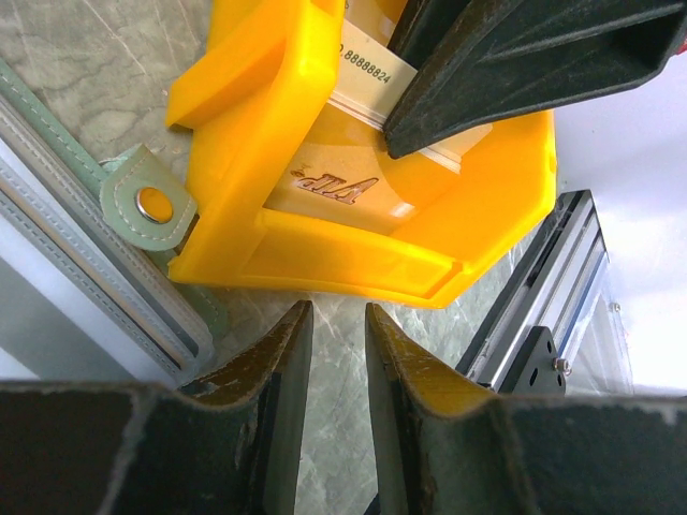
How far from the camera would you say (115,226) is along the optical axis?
3.67 inches

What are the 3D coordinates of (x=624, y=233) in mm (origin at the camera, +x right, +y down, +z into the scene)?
(300, -29, 443)

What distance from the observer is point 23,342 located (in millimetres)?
89

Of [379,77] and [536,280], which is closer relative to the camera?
[379,77]

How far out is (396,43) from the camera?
122 millimetres

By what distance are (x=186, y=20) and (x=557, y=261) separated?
1.124 feet

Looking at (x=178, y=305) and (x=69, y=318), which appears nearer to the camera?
(x=69, y=318)

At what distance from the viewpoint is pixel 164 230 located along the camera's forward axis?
100 mm

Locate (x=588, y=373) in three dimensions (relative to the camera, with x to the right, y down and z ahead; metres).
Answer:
(0.263, 0.121, 0.444)

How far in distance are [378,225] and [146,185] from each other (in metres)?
0.099

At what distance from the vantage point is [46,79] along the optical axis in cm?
11.5

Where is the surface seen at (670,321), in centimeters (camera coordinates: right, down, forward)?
(36.7, 6.8, 46.5)

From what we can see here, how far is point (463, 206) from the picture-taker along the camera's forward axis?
0.169 meters

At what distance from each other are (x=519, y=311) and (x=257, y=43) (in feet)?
0.973

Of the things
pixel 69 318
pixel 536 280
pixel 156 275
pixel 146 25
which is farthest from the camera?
pixel 536 280

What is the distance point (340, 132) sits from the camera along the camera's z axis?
0.131 m

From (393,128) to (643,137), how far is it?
0.371 metres

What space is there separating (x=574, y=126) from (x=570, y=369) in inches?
9.09

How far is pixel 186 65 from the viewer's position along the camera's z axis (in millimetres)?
143

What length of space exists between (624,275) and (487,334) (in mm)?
281

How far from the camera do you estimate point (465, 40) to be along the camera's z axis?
10.1 centimetres

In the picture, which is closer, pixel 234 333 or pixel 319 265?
pixel 319 265

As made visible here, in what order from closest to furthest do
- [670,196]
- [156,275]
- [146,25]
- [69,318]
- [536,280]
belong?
[69,318]
[156,275]
[146,25]
[536,280]
[670,196]
